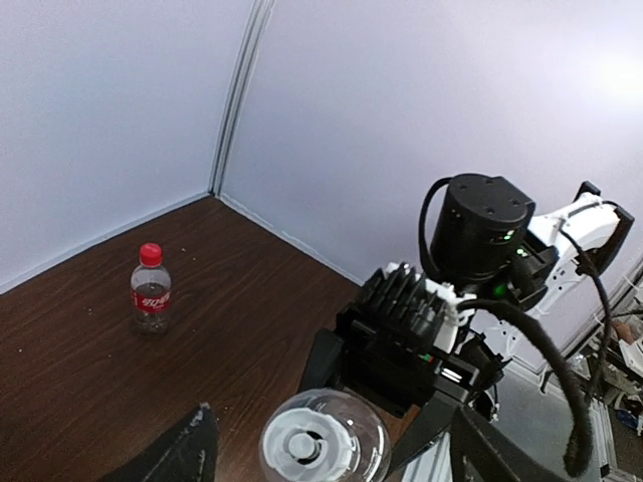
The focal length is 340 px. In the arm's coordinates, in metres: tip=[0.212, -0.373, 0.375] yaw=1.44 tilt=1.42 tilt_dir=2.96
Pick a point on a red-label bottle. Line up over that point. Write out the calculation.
Red-label bottle: pixel (151, 291)
Where the gripper would land: (312, 453)
Error right in the picture ≈ -0.182 m
Error up in the picture ≈ 0.274 m
Picture right, in the arm's axes = (cos(yaw), sin(yaw)) = (cos(1.44), sin(1.44)) = (0.130, 0.991)
Picture up, in the arm's axes = (-sin(yaw), cos(yaw)) = (-0.991, 0.130)
Move = error right × picture right + error up × picture up = -0.182 × (0.130, 0.991) + 0.274 × (-0.991, 0.130) = (-0.295, -0.145) m
Target = tip + move = (0.212, -0.373) + (-0.295, -0.145) = (-0.083, -0.518) m
Length of the move = √((-0.295)² + (-0.145)²) = 0.329 m
Already lined up (within 0.02 m)? 0.329 ≥ 0.02, so no
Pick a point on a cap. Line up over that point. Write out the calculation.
Cap: pixel (301, 445)
Where the gripper would land: (312, 453)
Error right in the picture ≈ -0.004 m
Error up in the picture ≈ 0.003 m
Picture right, in the arm's axes = (cos(yaw), sin(yaw)) = (cos(1.44), sin(1.44)) = (0.130, 0.991)
Picture up, in the arm's axes = (-sin(yaw), cos(yaw)) = (-0.991, 0.130)
Move = error right × picture right + error up × picture up = -0.004 × (0.130, 0.991) + 0.003 × (-0.991, 0.130) = (-0.003, -0.004) m
Target = tip + move = (0.212, -0.373) + (-0.003, -0.004) = (0.209, -0.377) m
Length of the move = √((-0.003)² + (-0.004)²) = 0.005 m
Already lined up (within 0.02 m)? 0.005 < 0.02, so yes
